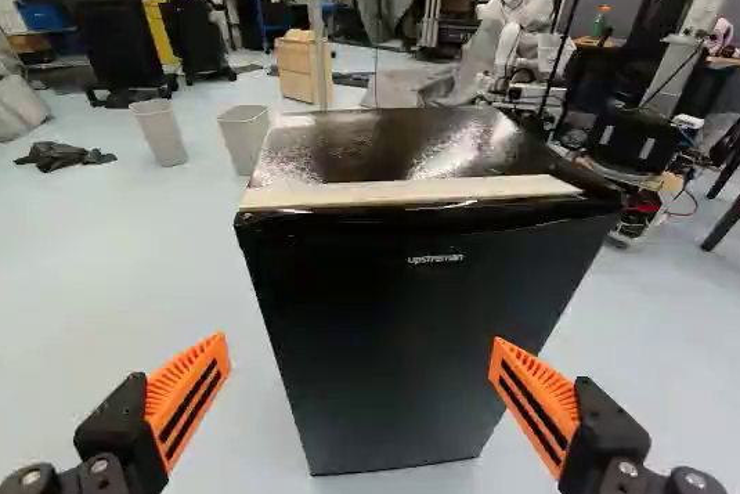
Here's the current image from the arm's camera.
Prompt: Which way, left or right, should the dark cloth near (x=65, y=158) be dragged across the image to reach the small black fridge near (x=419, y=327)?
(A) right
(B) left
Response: A

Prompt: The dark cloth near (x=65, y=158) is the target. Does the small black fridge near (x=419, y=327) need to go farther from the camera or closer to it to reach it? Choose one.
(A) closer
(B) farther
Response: B

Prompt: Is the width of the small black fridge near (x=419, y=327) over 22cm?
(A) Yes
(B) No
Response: A

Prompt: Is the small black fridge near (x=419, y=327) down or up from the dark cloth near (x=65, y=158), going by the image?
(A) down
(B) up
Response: A

